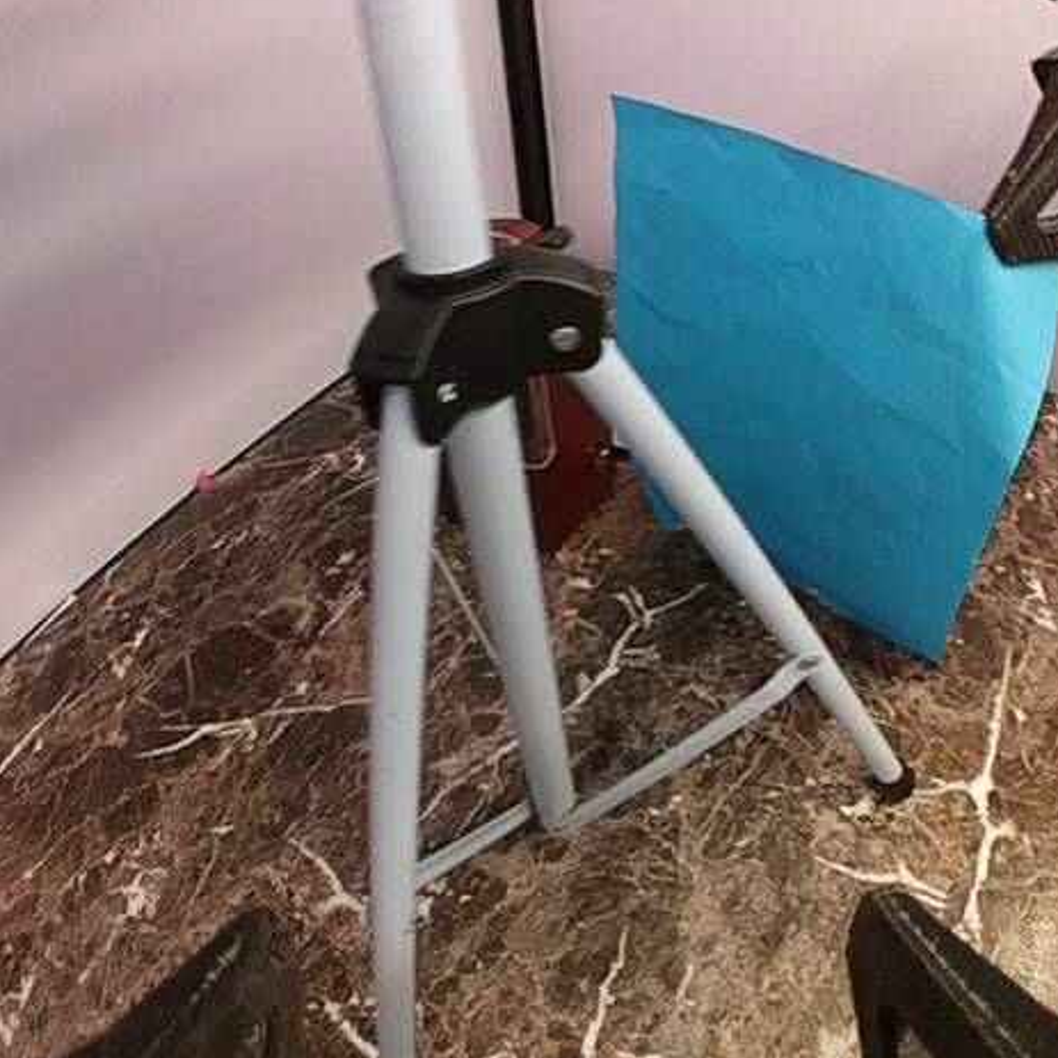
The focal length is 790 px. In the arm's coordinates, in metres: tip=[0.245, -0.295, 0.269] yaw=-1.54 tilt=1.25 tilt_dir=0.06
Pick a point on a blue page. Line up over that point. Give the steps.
Blue page: at (826, 323)
Where the gripper would land: below the image
Gap right in the image ≈ 0.094 m
Gap up in the image ≈ 0.223 m
Image right, in the arm's axes = (cos(yaw), sin(yaw)) = (cos(-1.54), sin(-1.54)) = (0.031, -1.000)
Image up, in the arm's axes = (-sin(yaw), cos(yaw)) = (1.000, 0.031)
Move = gap right × image right + gap up × image up = 0.094 × (0.031, -1.000) + 0.223 × (1.000, 0.031) = (0.226, -0.087) m
New position = tip + move = (0.245, -0.295) + (0.226, -0.087) = (0.471, -0.382) m
Length of the move = √(0.226² + (-0.087)²) = 0.242 m
Lined up to begin with (within 0.02 m)? 0.242 ≥ 0.02, so no
